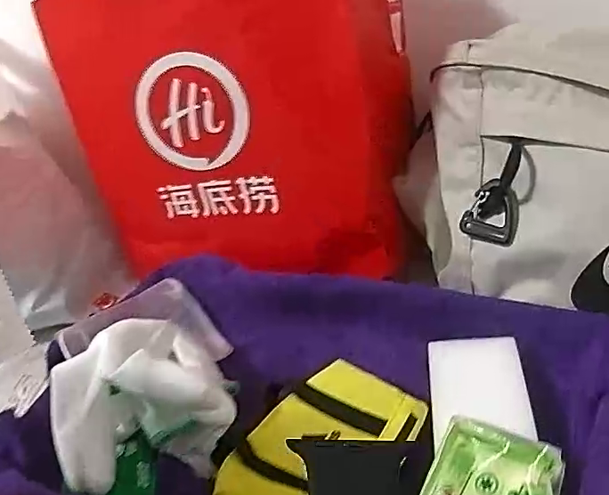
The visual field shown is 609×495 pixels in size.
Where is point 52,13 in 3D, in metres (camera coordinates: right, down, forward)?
(-0.179, -0.181, 0.345)

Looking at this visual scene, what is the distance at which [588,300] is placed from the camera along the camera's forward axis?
294 mm

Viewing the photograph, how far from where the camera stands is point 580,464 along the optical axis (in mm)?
215

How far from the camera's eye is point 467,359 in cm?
27.8

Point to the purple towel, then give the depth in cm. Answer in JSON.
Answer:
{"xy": [567, 352], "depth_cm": 28.0}

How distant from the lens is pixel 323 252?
14.81 inches

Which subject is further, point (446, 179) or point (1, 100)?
point (1, 100)

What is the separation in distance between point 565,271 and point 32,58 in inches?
21.30

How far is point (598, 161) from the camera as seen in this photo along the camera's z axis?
11.13 inches

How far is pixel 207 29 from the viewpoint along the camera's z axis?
319 millimetres

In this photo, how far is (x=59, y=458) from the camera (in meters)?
0.267

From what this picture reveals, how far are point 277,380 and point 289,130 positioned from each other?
15.7 centimetres

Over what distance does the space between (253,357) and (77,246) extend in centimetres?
19.9

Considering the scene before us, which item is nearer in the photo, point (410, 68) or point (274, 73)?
point (274, 73)

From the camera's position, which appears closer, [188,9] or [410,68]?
[188,9]

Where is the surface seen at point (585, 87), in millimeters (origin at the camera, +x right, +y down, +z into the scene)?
(158, -105, 287)

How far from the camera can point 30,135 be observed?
0.443 metres

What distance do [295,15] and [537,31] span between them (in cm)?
15.0
